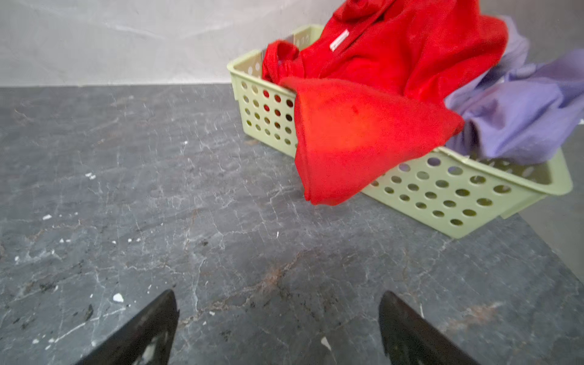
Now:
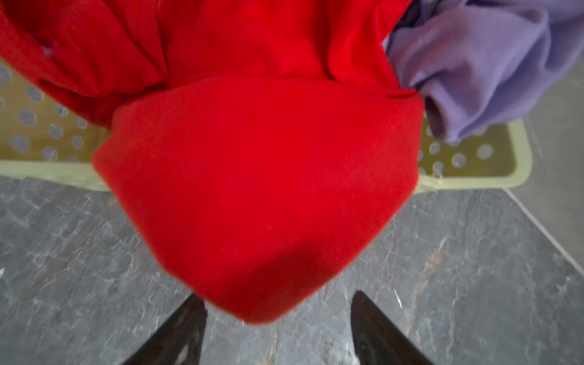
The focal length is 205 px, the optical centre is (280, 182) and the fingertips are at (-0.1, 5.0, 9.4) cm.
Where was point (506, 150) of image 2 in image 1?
[544, 172]
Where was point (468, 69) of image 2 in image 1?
[496, 102]
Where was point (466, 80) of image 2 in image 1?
[496, 109]
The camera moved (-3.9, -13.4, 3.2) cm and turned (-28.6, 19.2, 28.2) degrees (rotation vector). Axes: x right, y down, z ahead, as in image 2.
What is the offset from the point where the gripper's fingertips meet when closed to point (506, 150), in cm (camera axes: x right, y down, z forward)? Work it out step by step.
In image 1: (544, 172)
Lens distortion: small
Without the rotation = (544, 172) rotated by (28.6, -19.2, -28.2) degrees = (405, -31)
Shift in y = -31 - 150 = -181 px
Pixels from centre = -31 - 182 = -213 px
Depth = (focal length * move down - pixels from centre * move ahead) / shift = (205 * (-13.4) - (-213) * 3.2) / (-181) = (-2747 - (-681.6)) / (-181) = -2065.4 / (-181) = 11.4 cm
Right of the camera = (x - centre x) * depth / focal length = (506 - 280) * 11.4 / 205 = 12.6 cm
Down from the camera = (y - centre y) * depth / focal length = (150 - 182) * 11.4 / 205 = -1.8 cm
From the fingertips = (right, down, depth) - fingertips = (12.6, -1.8, 11.4) - (-0.1, 5.0, 9.4) = (12.7, -6.8, 2.0) cm
Between the fingers? no
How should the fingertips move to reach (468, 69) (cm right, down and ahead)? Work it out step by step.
In image 1: (496, 102)
Lens distortion: small
Without the rotation = (496, 102) rotated by (28.6, -19.2, -28.2) degrees = (359, -125)
Shift in y = -125 - 69 = -194 px
Pixels from centre = -125 - 182 = -307 px
Depth = (focal length * move down - pixels from centre * move ahead) / shift = (205 * (-13.4) - (-307) * 3.2) / (-194) = (-2747 - (-982.4)) / (-194) = -1764.6 / (-194) = 9.1 cm
Right of the camera ≈ 8.4 cm
Down from the camera ≈ -4.7 cm
From the fingertips = (right, down, depth) - fingertips = (8.4, -4.7, 9.1) - (-0.1, 5.0, 9.4) = (8.5, -9.7, -0.3) cm
Between the fingers? no
